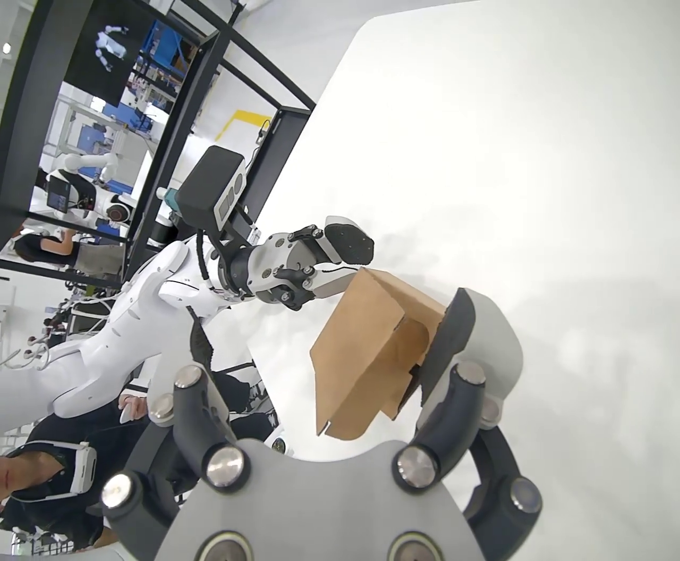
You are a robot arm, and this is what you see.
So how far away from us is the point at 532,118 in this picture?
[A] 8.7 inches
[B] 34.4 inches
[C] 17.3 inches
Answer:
A
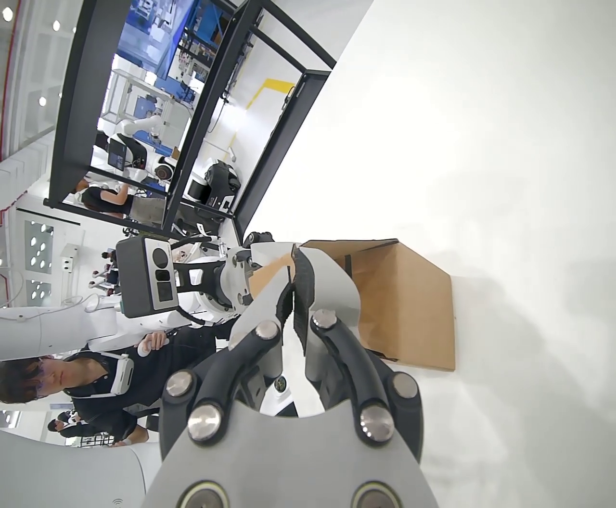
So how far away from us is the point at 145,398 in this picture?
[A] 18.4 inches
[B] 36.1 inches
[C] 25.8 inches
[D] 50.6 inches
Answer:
B
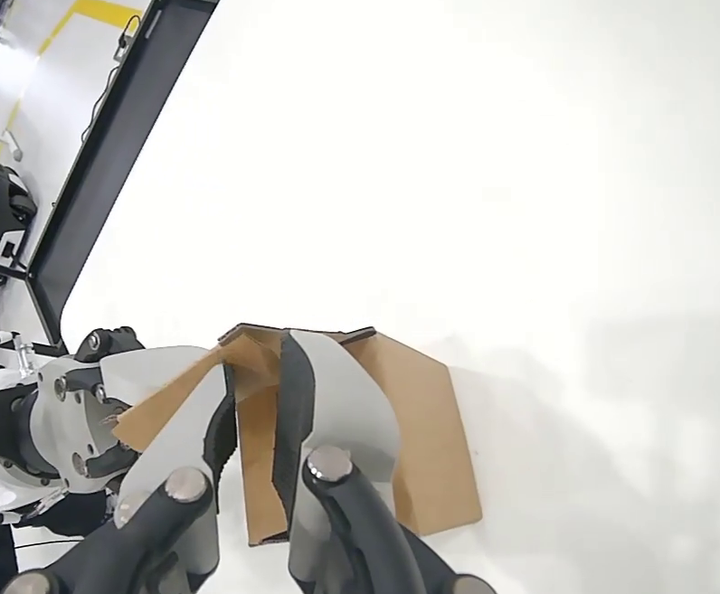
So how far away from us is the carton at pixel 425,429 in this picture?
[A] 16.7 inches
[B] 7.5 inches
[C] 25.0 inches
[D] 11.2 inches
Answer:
B
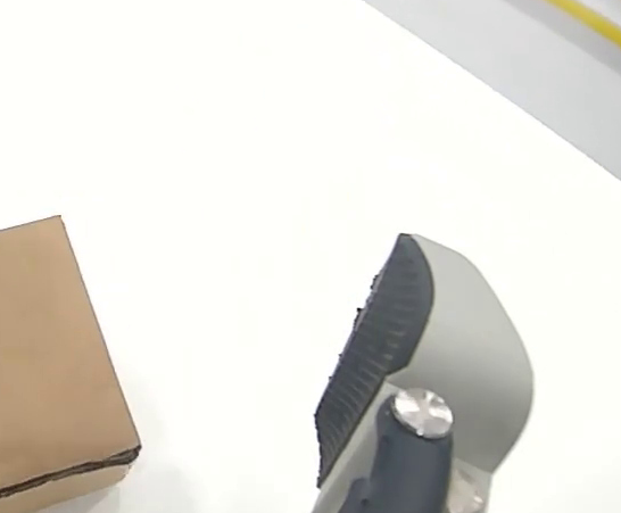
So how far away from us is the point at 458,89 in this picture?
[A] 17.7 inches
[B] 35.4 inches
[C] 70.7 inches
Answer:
A
